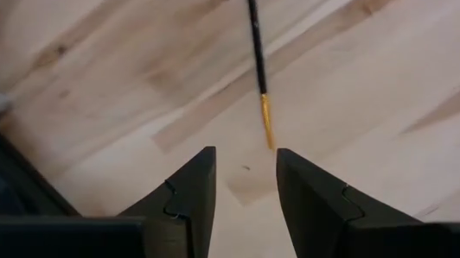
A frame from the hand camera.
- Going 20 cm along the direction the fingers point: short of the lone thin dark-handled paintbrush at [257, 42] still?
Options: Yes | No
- No
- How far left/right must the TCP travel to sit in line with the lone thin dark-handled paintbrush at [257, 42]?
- right 1.5 cm
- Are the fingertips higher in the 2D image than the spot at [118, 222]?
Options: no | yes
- yes
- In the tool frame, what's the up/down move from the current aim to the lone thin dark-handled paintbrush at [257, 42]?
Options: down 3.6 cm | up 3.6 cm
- up 3.6 cm
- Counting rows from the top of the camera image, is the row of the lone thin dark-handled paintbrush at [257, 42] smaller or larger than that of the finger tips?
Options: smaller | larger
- smaller
